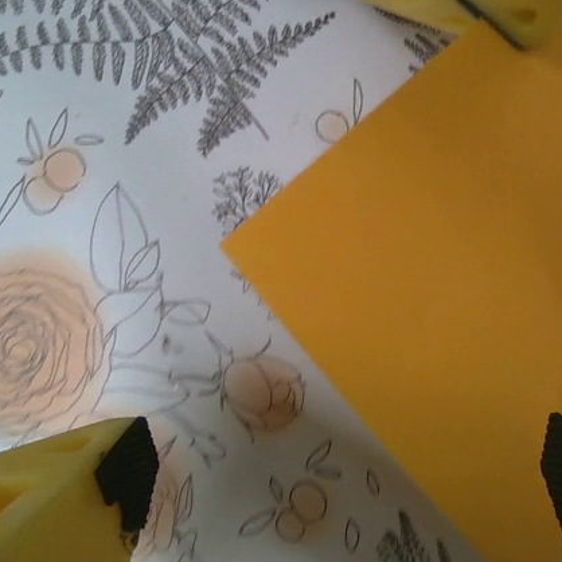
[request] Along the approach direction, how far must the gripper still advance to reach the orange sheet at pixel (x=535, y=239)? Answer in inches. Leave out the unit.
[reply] 0.9
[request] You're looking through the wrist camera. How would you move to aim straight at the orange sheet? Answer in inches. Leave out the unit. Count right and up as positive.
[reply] [+1.4, +1.1]
